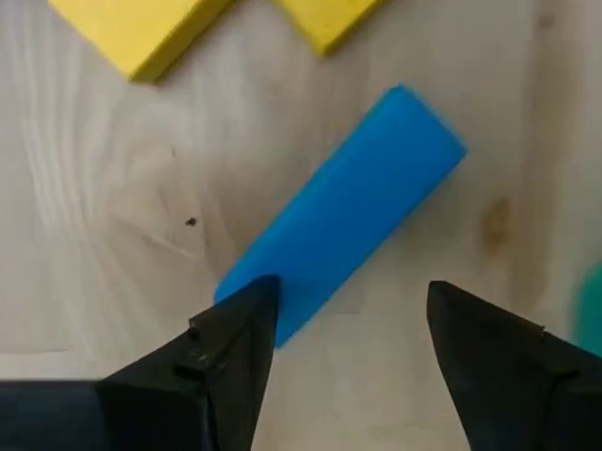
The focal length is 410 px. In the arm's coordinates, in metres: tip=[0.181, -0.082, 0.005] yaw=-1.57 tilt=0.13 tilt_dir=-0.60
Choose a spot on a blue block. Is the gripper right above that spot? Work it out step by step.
Blue block: pixel (391, 162)
Going straight down, the gripper lands at: (350, 276)
Error right in the picture ≈ 0.009 m
Error up in the picture ≈ 0.036 m
Picture right, in the arm's axes = (cos(yaw), sin(yaw)) = (cos(-1.57), sin(-1.57)) = (0.001, -1.000)
Picture up, in the arm's axes = (-sin(yaw), cos(yaw)) = (1.000, 0.001)
Move = error right × picture right + error up × picture up = 0.009 × (0.001, -1.000) + 0.036 × (1.000, 0.001) = (0.036, -0.009) m
Target = tip + move = (0.181, -0.082) + (0.036, -0.009) = (0.217, -0.091) m
Distance to move = √(0.036² + (-0.009)²) = 0.037 m
Lined up (within 0.02 m)? 0.037 ≥ 0.02, so no
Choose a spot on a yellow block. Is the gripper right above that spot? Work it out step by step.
Yellow block: pixel (141, 31)
Going straight down, the gripper lands at: (350, 276)
Error right in the picture ≈ -0.051 m
Error up in the picture ≈ 0.067 m
Picture right, in the arm's axes = (cos(yaw), sin(yaw)) = (cos(-1.57), sin(-1.57)) = (0.001, -1.000)
Picture up, in the arm's axes = (-sin(yaw), cos(yaw)) = (1.000, 0.001)
Move = error right × picture right + error up × picture up = -0.051 × (0.001, -1.000) + 0.067 × (1.000, 0.001) = (0.067, 0.051) m
Target = tip + move = (0.181, -0.082) + (0.067, 0.051) = (0.248, -0.031) m
Distance to move = √(0.067² + 0.051²) = 0.084 m
Lined up (within 0.02 m)? 0.084 ≥ 0.02, so no
